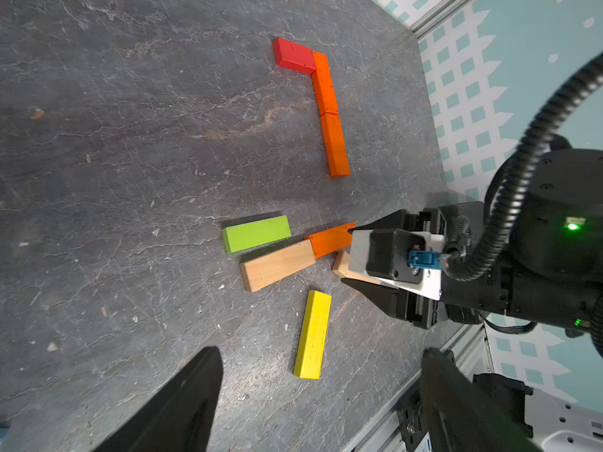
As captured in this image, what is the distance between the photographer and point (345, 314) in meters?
0.35

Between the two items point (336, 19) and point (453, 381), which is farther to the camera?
point (336, 19)

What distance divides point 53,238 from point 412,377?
488mm

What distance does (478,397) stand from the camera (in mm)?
67

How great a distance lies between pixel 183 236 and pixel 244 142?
0.394ft

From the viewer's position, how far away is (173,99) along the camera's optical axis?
255 mm

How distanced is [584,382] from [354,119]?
2.270ft

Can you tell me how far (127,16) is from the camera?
241 millimetres

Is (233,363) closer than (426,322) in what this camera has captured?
No

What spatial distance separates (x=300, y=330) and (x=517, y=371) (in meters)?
0.63

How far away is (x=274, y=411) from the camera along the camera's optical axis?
0.27 meters

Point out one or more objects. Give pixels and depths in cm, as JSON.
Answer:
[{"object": "red block", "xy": [293, 56], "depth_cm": 34.3}]

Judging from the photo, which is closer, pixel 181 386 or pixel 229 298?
pixel 181 386

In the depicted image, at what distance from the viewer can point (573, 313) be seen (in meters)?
0.16

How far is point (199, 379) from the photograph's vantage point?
0.09 m

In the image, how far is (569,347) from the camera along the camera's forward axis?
0.50 meters

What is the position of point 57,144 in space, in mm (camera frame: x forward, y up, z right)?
(201, 58, -182)

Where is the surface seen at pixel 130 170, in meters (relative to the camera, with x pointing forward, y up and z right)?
(0.226, 0.045, -0.146)
